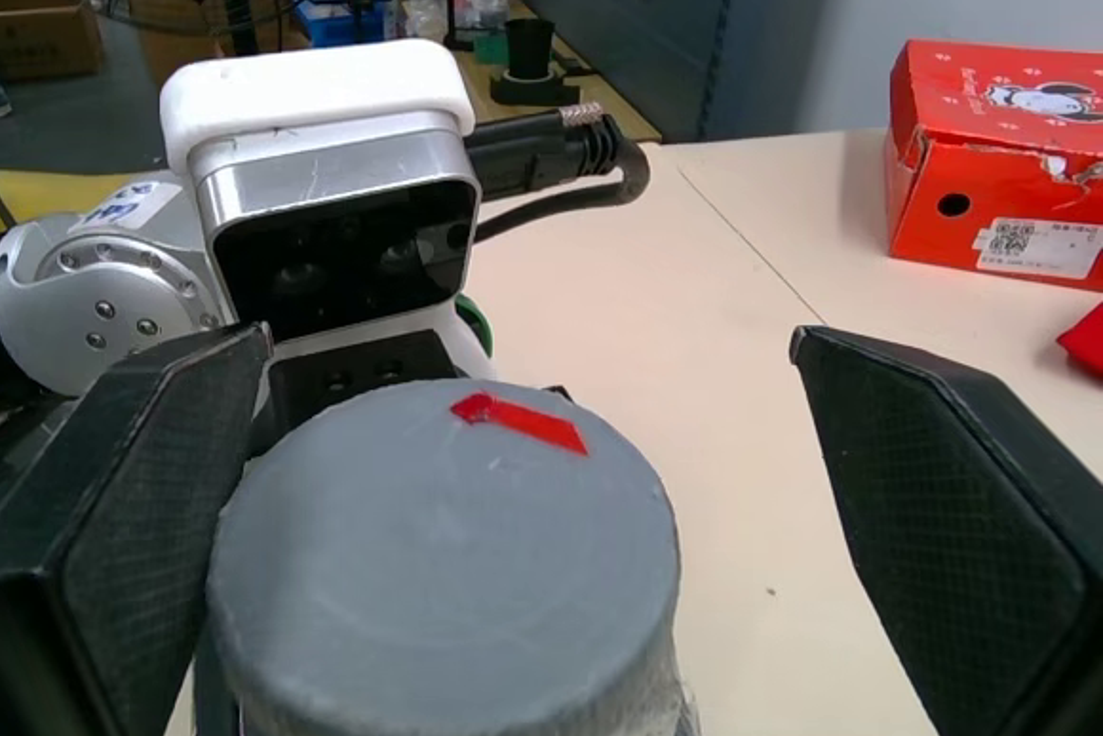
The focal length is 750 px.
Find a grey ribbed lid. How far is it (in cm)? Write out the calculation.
Position in the image: (442, 592)
Edge pixels: (210, 578), (677, 584)
Size in the image = √((677 - 210)² + (584 - 578)²) = 467 px
Real size ≈ 4.6 cm
Distance = focal length × real size / size in the image = 750 × 4.6 / 467 = 7.4 cm
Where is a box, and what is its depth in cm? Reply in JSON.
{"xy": [995, 141], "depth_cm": 45.2}
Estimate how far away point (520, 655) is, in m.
0.064
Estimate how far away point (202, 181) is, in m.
0.110
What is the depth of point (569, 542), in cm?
7.3
